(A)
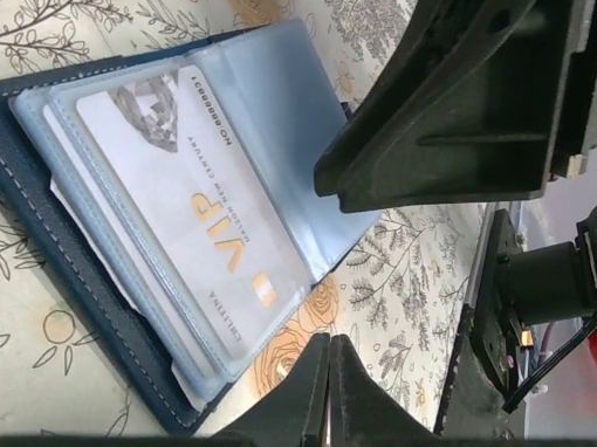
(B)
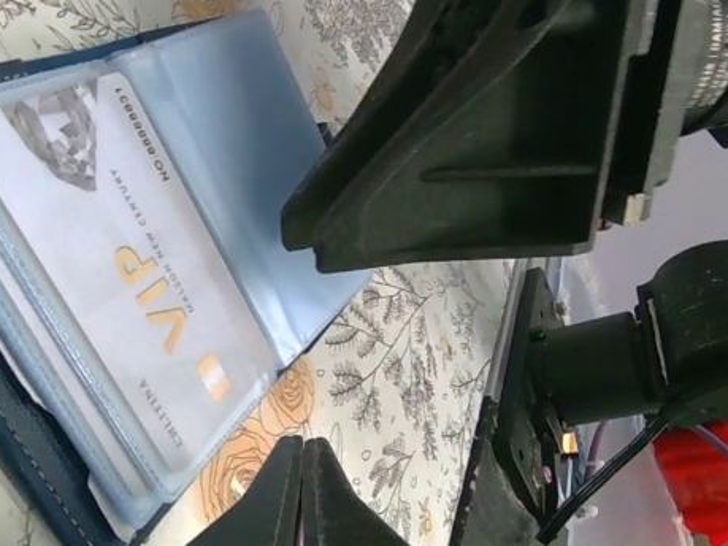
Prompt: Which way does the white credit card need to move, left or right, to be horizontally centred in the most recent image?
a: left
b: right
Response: b

